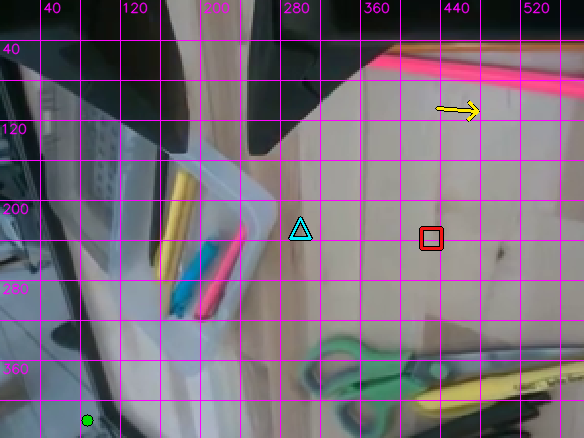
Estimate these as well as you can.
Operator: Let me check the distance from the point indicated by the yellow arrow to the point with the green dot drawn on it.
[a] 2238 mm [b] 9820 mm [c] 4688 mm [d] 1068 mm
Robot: [c] 4688 mm
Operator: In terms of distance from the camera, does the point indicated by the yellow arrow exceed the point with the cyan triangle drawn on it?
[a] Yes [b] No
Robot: [b] No
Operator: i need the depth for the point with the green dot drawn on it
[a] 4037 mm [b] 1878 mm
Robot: [a] 4037 mm
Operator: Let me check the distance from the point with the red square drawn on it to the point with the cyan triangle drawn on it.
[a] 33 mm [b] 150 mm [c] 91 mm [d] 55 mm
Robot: [c] 91 mm
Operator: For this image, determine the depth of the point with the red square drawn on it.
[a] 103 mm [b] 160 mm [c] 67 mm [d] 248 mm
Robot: [d] 248 mm
